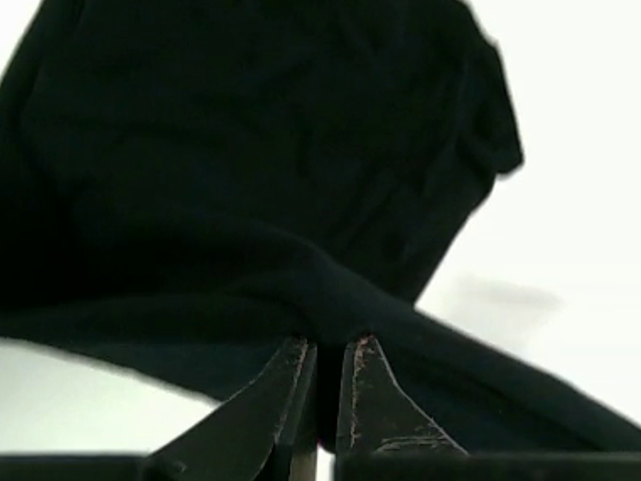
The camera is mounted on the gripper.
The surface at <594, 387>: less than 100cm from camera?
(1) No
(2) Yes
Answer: 2
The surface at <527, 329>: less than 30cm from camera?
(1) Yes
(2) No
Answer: 2
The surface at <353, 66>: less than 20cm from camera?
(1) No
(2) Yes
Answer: 1
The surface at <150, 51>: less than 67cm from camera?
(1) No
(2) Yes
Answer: 2
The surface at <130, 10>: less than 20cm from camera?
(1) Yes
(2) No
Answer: 2
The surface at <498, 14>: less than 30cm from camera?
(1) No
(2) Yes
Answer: 1
